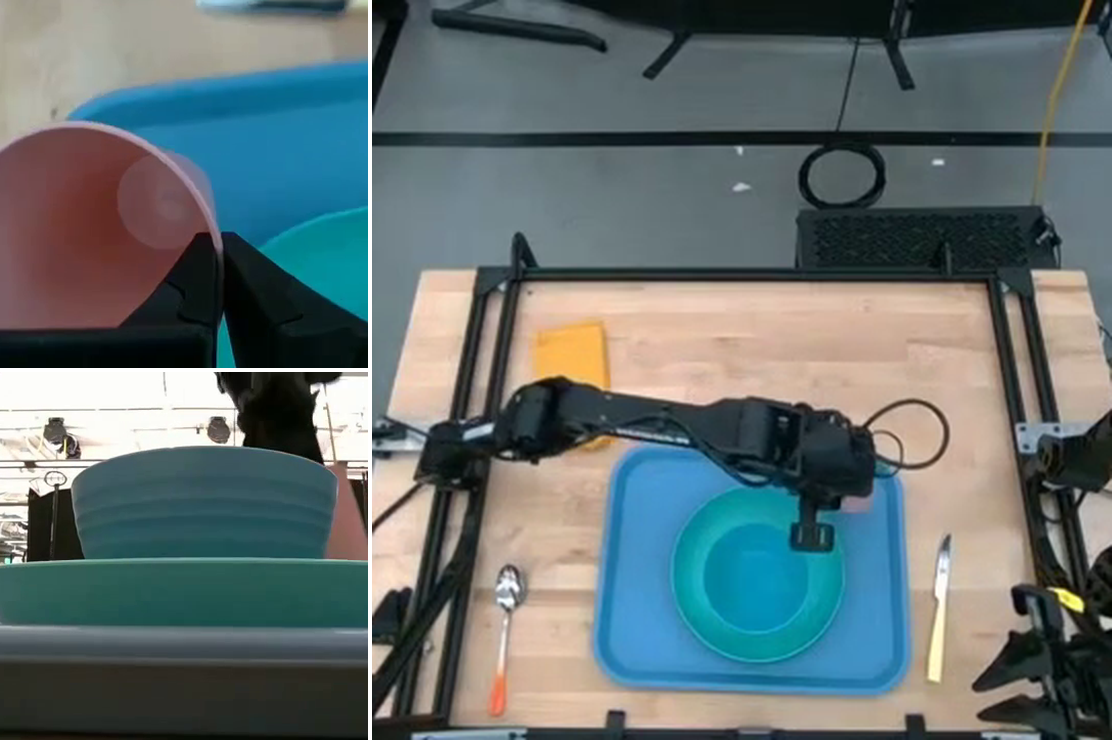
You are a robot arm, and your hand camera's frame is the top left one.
Find out if pixel x=284, y=219 is farther than 51 centimetres from the camera
Yes or no?
Answer:
no
Find out if pixel x=153, y=58 is farther than 50 centimetres from the camera
Yes or no?
Answer:
no
Find out if pixel x=354, y=58 is farther than 47 centimetres from the camera
Yes or no?
Answer:
no
Find out if the pale pink plastic cup at x=77, y=228 is farther than 6 centimetres from the camera
Yes or no?
Answer:
yes
Find out if pixel x=162, y=104 is farther than 10 centimetres from the camera
Yes or no?
Answer:
yes
